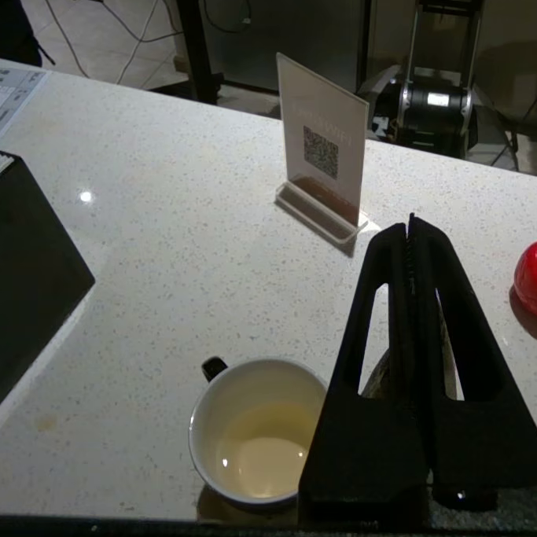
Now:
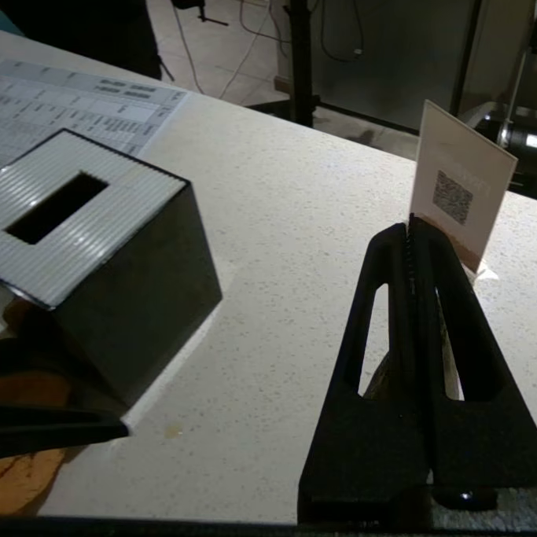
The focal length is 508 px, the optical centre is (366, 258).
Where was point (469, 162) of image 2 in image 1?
[328, 113]
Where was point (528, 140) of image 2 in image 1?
[429, 98]
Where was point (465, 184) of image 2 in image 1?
[329, 136]
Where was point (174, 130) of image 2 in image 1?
[34, 113]
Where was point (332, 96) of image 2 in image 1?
[237, 73]
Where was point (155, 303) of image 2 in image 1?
[3, 292]
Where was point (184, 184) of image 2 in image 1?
[13, 160]
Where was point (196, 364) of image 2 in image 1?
[69, 352]
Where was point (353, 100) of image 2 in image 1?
[257, 75]
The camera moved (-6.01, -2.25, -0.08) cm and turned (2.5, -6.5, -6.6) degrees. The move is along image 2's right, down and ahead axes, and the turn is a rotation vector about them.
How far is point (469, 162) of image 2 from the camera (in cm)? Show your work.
Same point in image 1: (328, 113)
Lens distortion: small
Without the rotation = (328, 113) rotated by (-2.5, 6.5, 6.6) degrees = (401, 137)
Parallax in x = 401 - 469 = -68 px
Pixels from centre = 401 - 366 = 35 px
Depth = (focal length * move right - pixels from centre * move ahead) / parallax = (508 * (-6.01) - 35 * (-0.08)) / (-68) = (-3053.08 - (-2.8)) / (-68) = -3050.28 / (-68) = 44.9 cm
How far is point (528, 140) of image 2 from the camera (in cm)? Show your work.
Same point in image 1: (429, 98)
Lens distortion: small
Without the rotation = (429, 98) rotated by (-2.5, 6.5, 6.6) degrees = (504, 130)
Parallax in x = 504 - 528 = -24 px
Pixels from centre = 504 - 366 = 138 px
Depth = (focal length * move right - pixels from centre * move ahead) / parallax = (508 * (-6.01) - 138 * (-0.08)) / (-24) = (-3053.08 - (-11.04)) / (-24) = -3042.04 / (-24) = 126.8 cm
